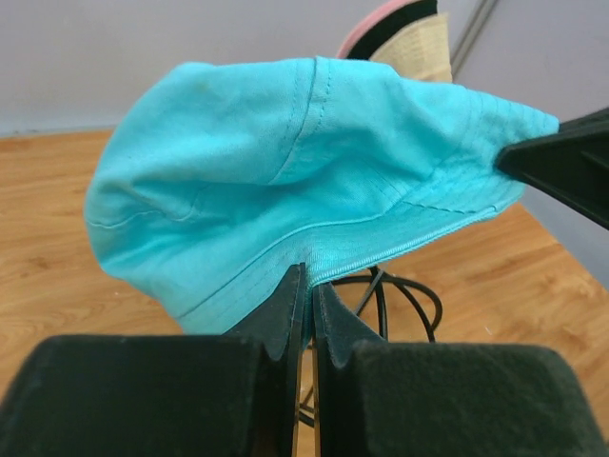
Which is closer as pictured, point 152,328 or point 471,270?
point 152,328

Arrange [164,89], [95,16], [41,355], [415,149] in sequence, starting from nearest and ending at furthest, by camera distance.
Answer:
[41,355] → [164,89] → [415,149] → [95,16]

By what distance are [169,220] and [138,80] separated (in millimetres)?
520

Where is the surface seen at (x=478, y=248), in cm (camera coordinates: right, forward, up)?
(28.8, 63.6, -2.9)

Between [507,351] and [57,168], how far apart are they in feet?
2.073

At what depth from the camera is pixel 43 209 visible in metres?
0.481

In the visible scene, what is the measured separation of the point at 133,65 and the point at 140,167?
20.48 inches

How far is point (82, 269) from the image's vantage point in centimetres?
44.3

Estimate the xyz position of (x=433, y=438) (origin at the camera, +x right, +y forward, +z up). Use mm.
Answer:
(10, 30, -17)

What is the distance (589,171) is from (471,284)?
0.435 metres

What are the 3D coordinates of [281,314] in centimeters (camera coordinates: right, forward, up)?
(-0.8, 9.6, -2.1)

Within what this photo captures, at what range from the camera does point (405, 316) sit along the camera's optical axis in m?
0.513

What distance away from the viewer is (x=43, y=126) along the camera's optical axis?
0.579 metres

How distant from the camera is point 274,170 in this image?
0.164m

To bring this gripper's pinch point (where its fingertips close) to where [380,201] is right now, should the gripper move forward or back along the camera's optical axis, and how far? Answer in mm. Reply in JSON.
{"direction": "forward", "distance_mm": 32}

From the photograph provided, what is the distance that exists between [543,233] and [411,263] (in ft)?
1.061

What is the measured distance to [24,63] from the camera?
0.509m

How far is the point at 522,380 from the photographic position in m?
0.033

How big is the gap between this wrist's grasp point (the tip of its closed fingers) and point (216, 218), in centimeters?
6.5

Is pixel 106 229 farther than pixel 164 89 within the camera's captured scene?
Yes

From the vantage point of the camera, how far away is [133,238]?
0.621 ft

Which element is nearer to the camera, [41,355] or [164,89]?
[41,355]

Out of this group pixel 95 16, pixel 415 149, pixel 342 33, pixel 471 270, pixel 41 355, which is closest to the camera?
pixel 41 355

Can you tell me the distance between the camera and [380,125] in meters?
0.163

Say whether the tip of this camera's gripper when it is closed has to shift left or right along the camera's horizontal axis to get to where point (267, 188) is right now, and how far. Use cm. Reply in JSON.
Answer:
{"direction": "left", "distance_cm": 2.0}

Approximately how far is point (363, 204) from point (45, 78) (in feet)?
1.909

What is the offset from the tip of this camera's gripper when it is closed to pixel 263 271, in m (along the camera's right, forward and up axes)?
(-0.021, 0.020, 0.000)
